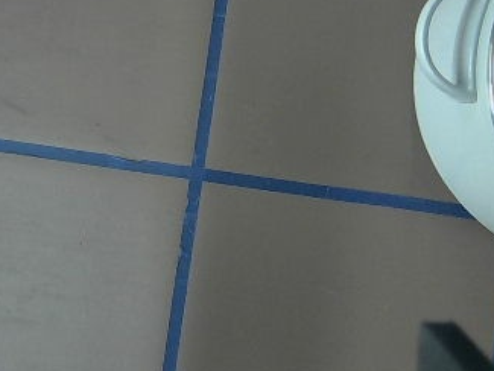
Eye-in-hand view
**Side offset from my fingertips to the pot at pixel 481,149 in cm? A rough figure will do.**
right 19cm

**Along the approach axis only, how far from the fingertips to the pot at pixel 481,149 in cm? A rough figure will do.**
26cm

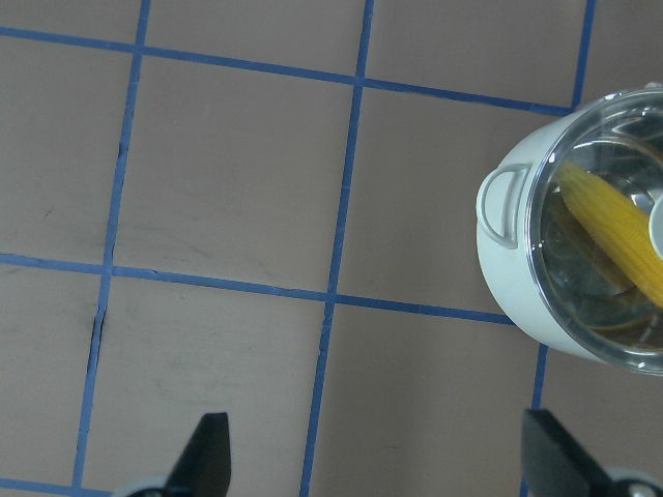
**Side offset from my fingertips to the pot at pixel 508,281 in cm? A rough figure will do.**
right 15cm

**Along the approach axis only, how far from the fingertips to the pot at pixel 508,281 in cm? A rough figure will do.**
28cm

